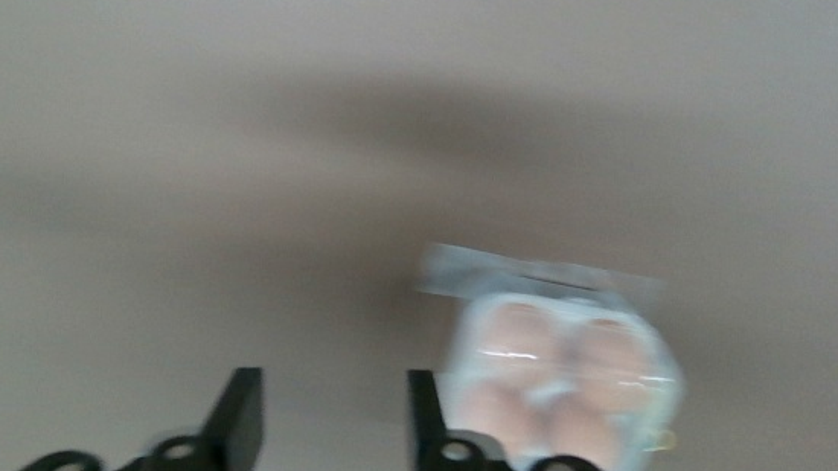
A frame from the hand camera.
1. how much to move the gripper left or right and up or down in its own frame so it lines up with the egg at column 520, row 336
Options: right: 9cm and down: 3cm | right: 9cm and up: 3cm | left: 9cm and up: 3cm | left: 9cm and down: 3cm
right: 9cm and down: 3cm
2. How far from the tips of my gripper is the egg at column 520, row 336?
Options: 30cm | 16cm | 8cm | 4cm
16cm
